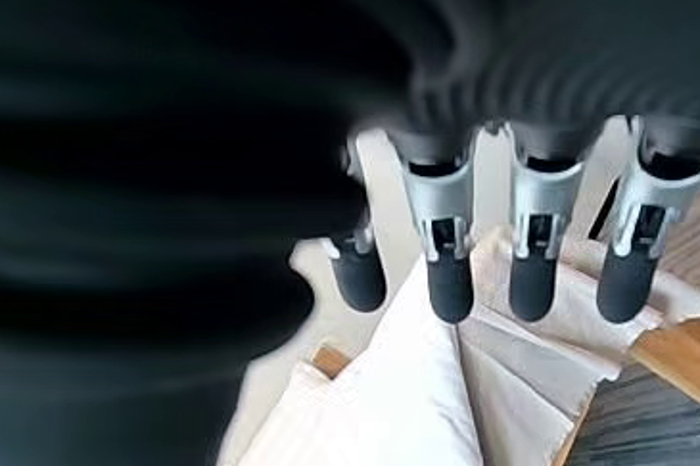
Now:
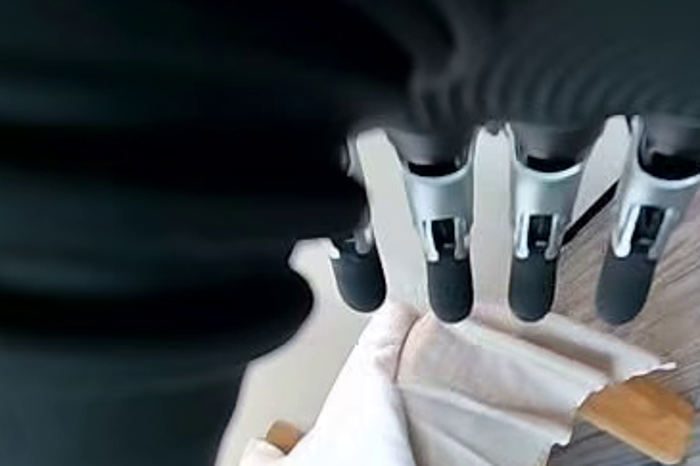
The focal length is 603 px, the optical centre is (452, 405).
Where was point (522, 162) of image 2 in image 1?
on the gripper
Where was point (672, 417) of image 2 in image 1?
out of view
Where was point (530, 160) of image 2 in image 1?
on the gripper
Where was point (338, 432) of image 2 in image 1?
[393, 352]
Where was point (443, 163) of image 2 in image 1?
on the gripper
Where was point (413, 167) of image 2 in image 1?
on the gripper
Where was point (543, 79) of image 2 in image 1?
on the gripper
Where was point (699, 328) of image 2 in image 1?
out of view
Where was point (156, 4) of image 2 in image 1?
on the gripper
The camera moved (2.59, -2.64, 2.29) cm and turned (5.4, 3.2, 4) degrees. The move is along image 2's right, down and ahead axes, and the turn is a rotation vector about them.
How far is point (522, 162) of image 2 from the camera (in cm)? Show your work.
Same point in image 1: it moves with the camera, so can't triangulate
Estimated depth ≈ 14.9 cm
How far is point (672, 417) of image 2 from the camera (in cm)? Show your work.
Same point in image 1: out of view, so can't triangulate
Estimated depth ≈ 103.0 cm
